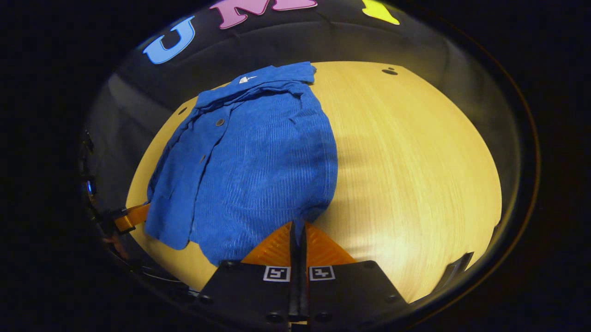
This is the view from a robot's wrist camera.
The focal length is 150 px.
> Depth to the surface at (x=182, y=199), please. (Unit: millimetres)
That's 192 mm.
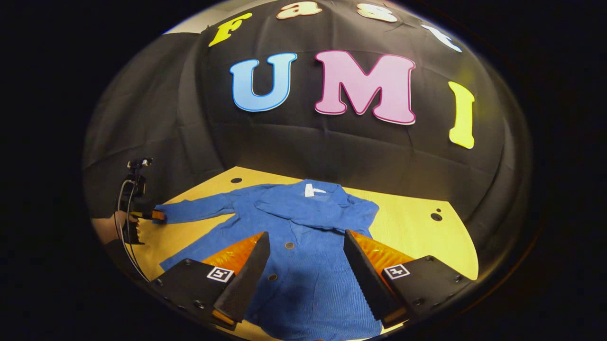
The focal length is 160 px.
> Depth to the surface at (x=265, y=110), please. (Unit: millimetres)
That's 553 mm.
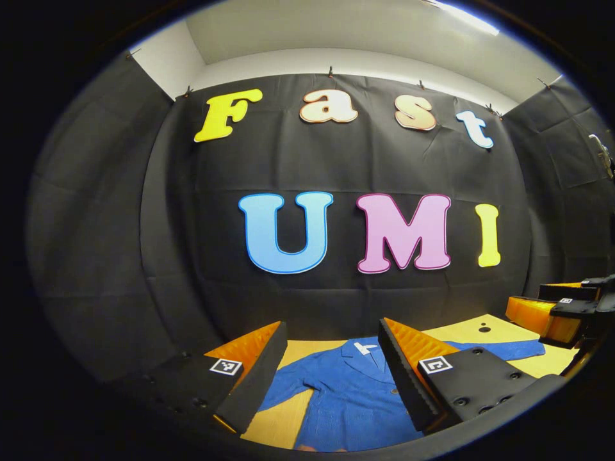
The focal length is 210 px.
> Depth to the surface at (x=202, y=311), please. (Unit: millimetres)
That's 739 mm.
